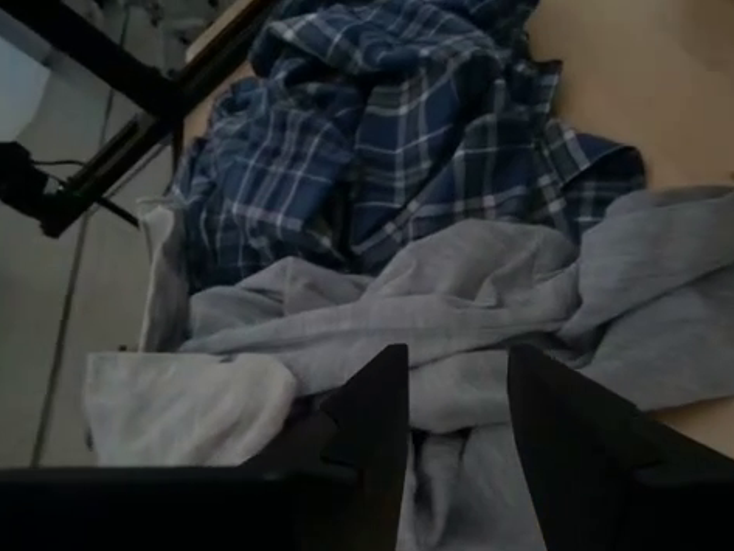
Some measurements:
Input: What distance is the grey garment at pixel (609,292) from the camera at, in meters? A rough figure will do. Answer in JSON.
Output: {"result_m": 0.18}
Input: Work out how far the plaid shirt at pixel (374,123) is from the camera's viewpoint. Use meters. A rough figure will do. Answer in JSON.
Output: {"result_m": 0.30}
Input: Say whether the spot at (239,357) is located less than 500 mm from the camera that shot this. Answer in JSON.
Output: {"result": true}
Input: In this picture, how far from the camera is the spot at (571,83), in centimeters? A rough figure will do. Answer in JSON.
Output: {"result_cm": 30}
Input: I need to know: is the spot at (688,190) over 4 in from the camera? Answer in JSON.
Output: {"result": true}
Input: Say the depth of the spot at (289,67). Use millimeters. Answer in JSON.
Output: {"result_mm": 312}
